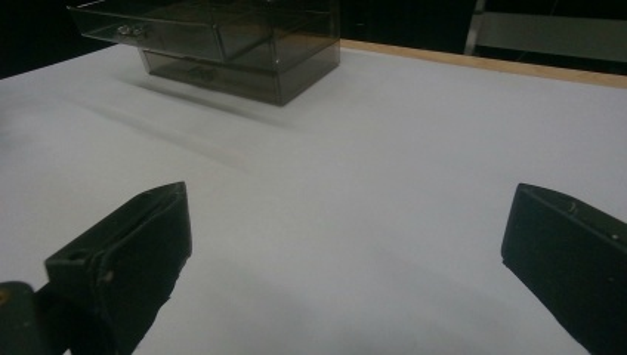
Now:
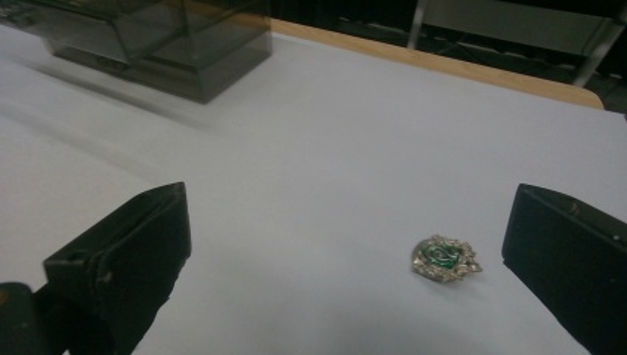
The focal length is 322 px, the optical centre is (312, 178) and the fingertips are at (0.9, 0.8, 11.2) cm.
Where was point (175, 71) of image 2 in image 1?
[256, 77]
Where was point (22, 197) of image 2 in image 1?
[131, 181]
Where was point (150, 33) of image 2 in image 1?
[243, 37]
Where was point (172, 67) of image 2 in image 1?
[254, 73]
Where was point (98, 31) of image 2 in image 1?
[202, 37]
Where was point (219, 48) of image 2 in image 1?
[298, 53]
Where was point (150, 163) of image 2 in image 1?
[235, 154]
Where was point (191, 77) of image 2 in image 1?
[270, 82]
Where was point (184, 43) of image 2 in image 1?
[268, 49]
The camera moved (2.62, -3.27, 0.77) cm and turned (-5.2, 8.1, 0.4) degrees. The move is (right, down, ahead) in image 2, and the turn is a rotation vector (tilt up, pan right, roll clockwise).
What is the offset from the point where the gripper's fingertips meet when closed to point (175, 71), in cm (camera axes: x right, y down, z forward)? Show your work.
Same point in image 1: (256, 77)
Lens distortion: small
With the camera's turn undone = (256, 77) rotated by (5.2, -8.1, -0.4) degrees = (204, 40)
Disparity in y = 40 - 71 = -31 px
Pixels from centre = 40 - 178 = -138 px
Depth = (focal length * move down - pixels from centre * move ahead) / disparity = (322 * (-3.27) - (-138) * 0.77) / (-31) = (-1052.94 - (-106.26)) / (-31) = -946.68 / (-31) = 30.5 cm
Right of the camera = (x - centre x) * depth / focal length = (175 - 312) * 30.5 / 322 = -13.0 cm
Down from the camera = (y - centre y) * depth / focal length = (71 - 178) * 30.5 / 322 = -10.1 cm
From the fingertips = (right, down, depth) - fingertips = (-13.0, -10.1, 30.5) - (0.9, 0.8, 11.2) = (-13.9, -10.9, 19.3) cm
Between the fingers? no
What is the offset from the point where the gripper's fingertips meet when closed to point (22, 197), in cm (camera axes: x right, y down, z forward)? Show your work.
Same point in image 1: (131, 181)
Lens distortion: small
With the camera's turn undone = (131, 181) rotated by (5.2, -8.1, -0.4) degrees = (65, 152)
Disparity in y = 152 - 197 = -45 px
Pixels from centre = 152 - 178 = -26 px
Depth = (focal length * move down - pixels from centre * move ahead) / disparity = (322 * (-3.27) - (-26) * 0.77) / (-45) = (-1052.94 - (-20.02)) / (-45) = -1032.92 / (-45) = 23.0 cm
Right of the camera: about -20.9 cm
Down from the camera: about 1.4 cm
From the fingertips = (right, down, depth) - fingertips = (-20.9, 1.4, 23.0) - (0.9, 0.8, 11.2) = (-21.8, 0.6, 11.8) cm
Between the fingers? no
